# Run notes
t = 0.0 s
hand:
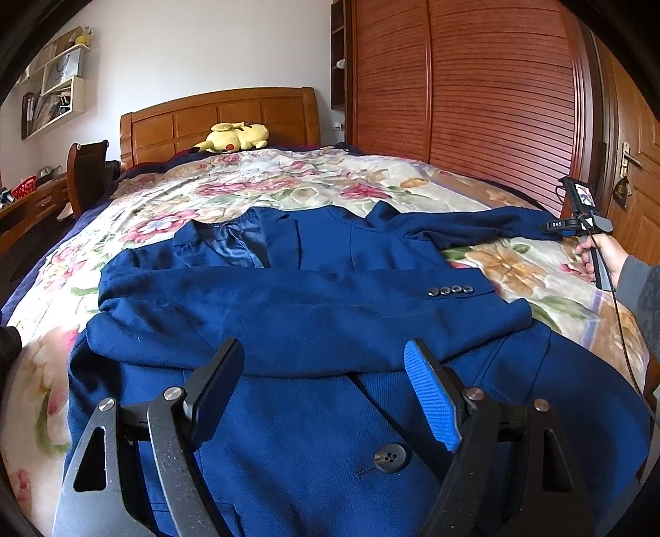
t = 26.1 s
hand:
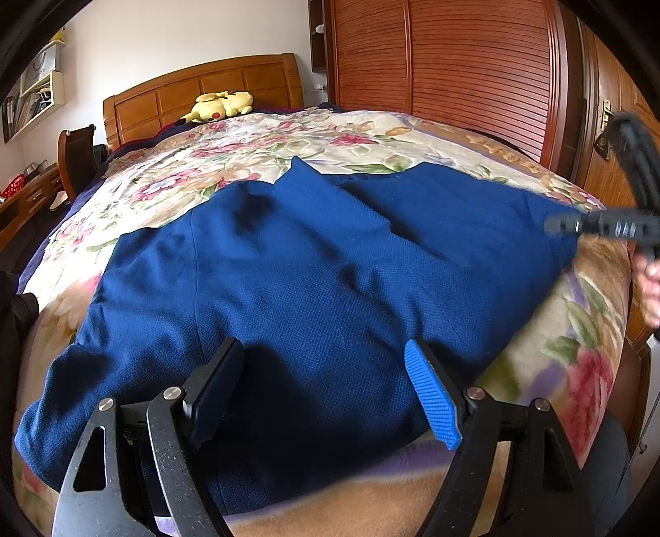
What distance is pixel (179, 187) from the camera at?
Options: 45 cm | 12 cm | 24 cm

45 cm

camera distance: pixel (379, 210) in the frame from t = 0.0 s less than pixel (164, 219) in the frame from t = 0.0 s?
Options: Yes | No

Yes

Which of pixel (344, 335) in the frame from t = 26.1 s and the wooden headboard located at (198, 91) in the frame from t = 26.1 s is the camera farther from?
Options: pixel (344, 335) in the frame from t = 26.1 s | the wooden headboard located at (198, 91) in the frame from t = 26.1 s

the wooden headboard located at (198, 91) in the frame from t = 26.1 s

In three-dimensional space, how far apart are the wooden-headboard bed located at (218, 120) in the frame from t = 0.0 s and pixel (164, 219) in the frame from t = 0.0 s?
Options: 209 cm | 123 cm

123 cm

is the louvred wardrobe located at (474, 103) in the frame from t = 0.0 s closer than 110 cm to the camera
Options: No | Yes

Yes

